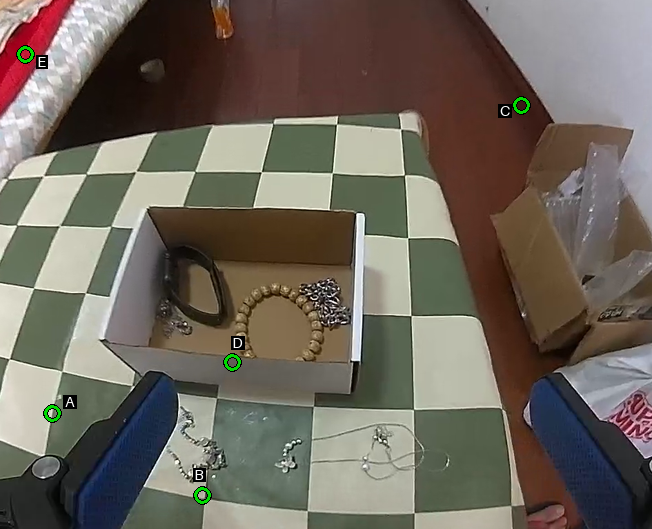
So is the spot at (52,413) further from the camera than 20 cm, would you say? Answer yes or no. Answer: yes
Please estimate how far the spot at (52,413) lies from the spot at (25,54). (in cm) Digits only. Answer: 69.5
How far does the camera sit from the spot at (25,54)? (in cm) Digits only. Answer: 59.1
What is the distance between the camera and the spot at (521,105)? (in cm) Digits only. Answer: 120.9
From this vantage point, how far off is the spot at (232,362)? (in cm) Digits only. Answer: 26.1
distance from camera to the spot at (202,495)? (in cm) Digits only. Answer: 26.5
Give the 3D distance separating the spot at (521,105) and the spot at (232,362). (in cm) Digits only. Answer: 130.4
